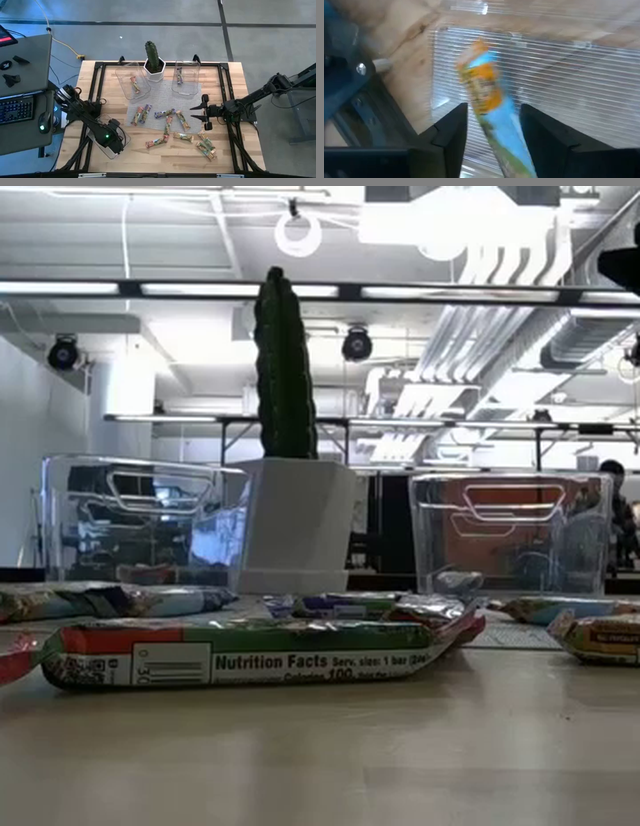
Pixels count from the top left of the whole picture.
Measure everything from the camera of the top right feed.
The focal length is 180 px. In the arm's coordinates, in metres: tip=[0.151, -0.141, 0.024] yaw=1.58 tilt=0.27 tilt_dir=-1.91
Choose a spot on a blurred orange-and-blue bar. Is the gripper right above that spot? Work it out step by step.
Blurred orange-and-blue bar: pixel (485, 91)
Spot straight below the gripper: (504, 94)
Gap right in the image ≈ -0.009 m
Gap up in the image ≈ 0.011 m
Image right, in the arm's axes = (cos(yaw), sin(yaw)) = (cos(1.58), sin(1.58)) = (-0.009, 1.000)
Image up, in the arm's axes = (-sin(yaw), cos(yaw)) = (-1.000, -0.009)
Move = gap right × image right + gap up × image up = -0.009 × (-0.009, 1.000) + 0.011 × (-1.000, -0.009) = (-0.011, -0.009) m
Target = tip + move = (0.151, -0.141) + (-0.011, -0.009) = (0.140, -0.150) m
Length of the move = √((-0.011)² + (-0.009)²) = 0.014 m
Lined up (within 0.02 m)? 0.014 < 0.02, so yes
